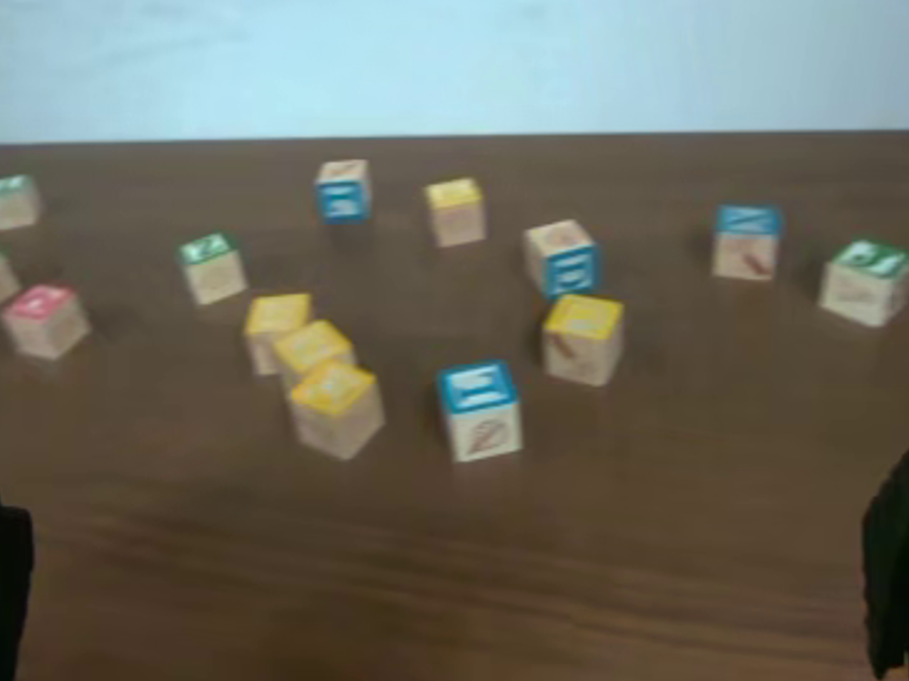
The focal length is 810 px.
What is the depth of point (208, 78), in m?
0.71
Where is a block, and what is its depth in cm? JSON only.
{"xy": [475, 385], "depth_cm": 37.2}
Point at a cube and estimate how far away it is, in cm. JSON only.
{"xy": [870, 275], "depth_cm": 41.4}
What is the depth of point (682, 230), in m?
0.52
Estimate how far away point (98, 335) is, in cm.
49.7
